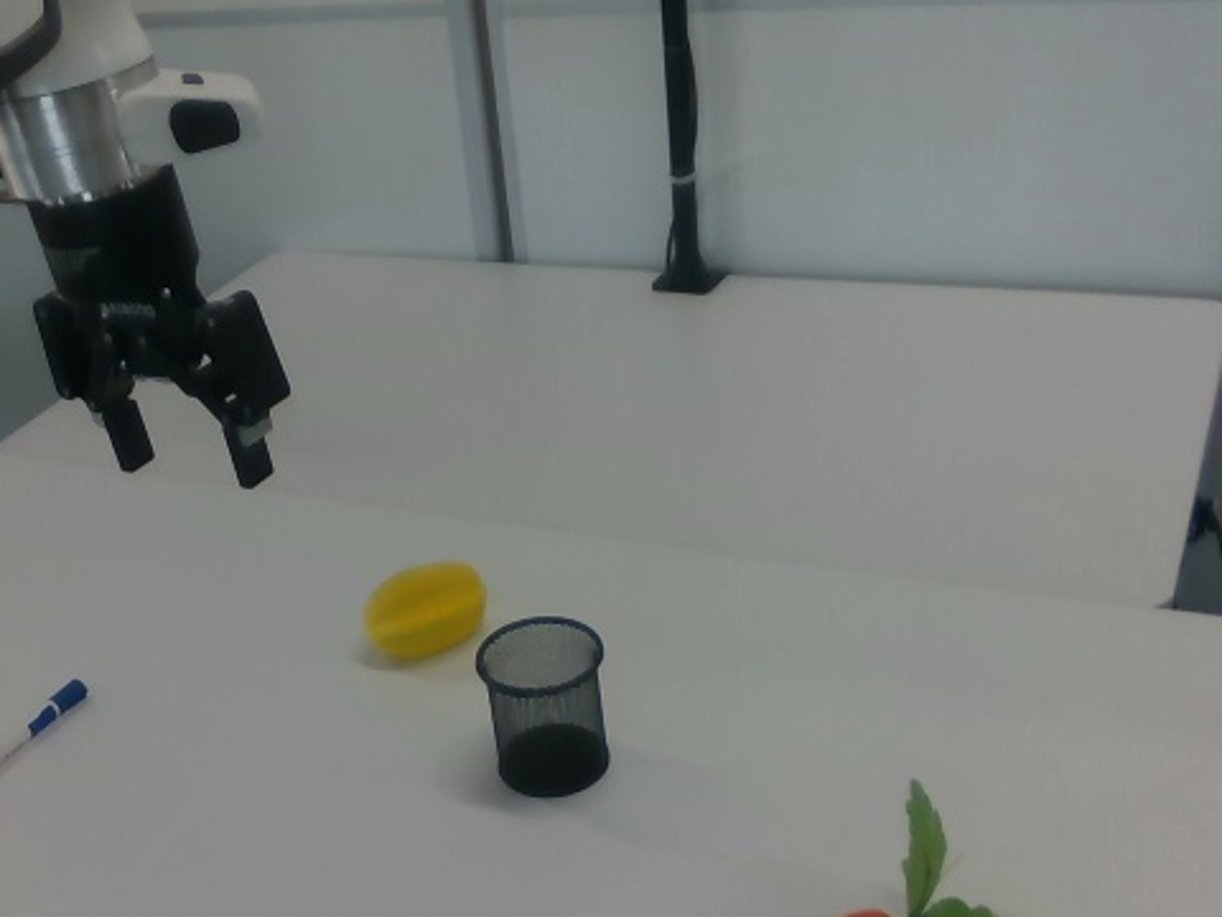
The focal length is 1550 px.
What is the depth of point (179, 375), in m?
0.793
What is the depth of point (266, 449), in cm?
81.7
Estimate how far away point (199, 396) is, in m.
0.799
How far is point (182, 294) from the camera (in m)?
0.779
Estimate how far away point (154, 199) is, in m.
0.756
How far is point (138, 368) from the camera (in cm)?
81.7
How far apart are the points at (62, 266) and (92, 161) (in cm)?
6.2
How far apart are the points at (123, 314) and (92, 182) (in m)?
0.085
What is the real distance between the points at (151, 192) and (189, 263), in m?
0.042
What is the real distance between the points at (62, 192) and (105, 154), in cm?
2.8
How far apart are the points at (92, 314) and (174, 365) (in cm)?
6.1
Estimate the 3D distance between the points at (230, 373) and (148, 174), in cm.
10.4
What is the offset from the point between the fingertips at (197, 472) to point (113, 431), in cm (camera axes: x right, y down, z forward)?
-4.8, -2.3, 0.5
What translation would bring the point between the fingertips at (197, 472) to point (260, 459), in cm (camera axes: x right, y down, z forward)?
4.1, -0.3, -4.1
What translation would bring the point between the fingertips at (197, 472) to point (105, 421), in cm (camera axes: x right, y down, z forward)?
-5.1, -2.9, 0.3
